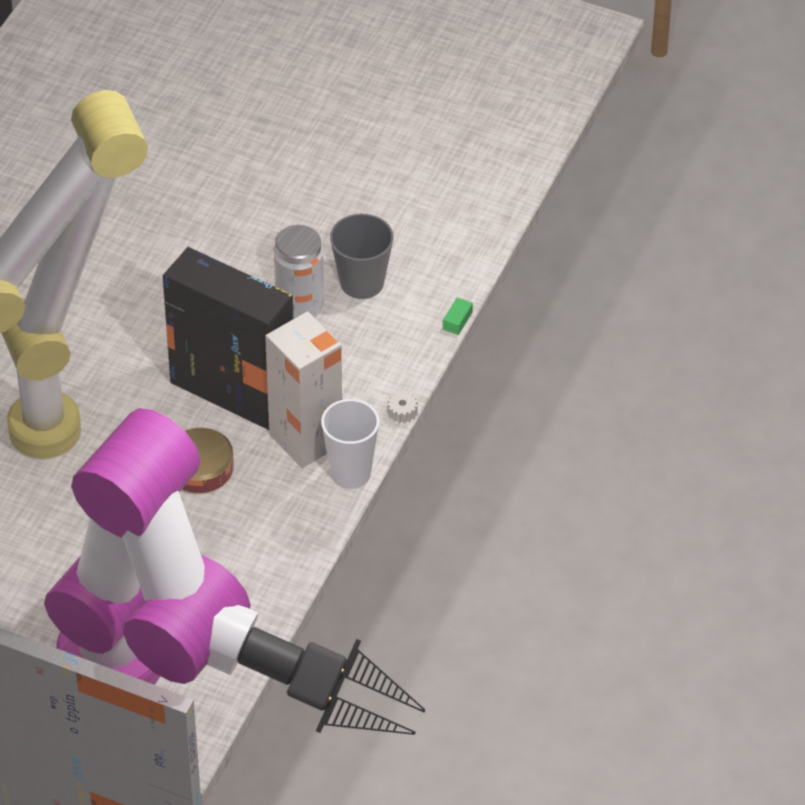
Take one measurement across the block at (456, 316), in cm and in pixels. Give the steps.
Physical size: about 4.7 cm
Opposite edges: (448, 331), (466, 301)
Apparent size = sqrt((466 - 448)^2 + (331 - 301)^2) = 35 px
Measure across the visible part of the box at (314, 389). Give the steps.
Physical size: about 9.3 cm
Opposite edges: (268, 391), (341, 388)
Apparent size = sqrt((341 - 268)^2 + (391 - 388)^2) = 73 px
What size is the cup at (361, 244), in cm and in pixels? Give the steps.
Physical size: about 11.1 cm
Opposite edges: (361, 213), (361, 299)
Apparent size = 299 - 213 = 86 px
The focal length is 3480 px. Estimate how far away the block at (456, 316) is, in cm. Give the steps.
Distance from the camera = focal length * physical size / apparent size = 3480 * 4.7 / 35 = 467.3 cm
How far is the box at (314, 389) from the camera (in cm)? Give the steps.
Distance from the camera = focal length * physical size / apparent size = 3480 * 9.3 / 73 = 443.3 cm
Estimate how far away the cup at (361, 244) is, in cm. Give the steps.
Distance from the camera = focal length * physical size / apparent size = 3480 * 11.1 / 86 = 449.2 cm
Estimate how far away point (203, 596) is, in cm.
384.7
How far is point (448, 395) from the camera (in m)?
5.403
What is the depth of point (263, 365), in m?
4.313
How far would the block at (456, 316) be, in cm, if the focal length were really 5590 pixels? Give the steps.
Distance from the camera = focal length * physical size / apparent size = 5590 * 4.7 / 35 = 750.7 cm
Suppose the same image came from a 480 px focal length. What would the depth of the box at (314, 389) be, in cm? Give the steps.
Distance from the camera = focal length * physical size / apparent size = 480 * 9.3 / 73 = 61.2 cm
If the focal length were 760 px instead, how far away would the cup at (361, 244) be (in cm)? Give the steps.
Distance from the camera = focal length * physical size / apparent size = 760 * 11.1 / 86 = 98.1 cm
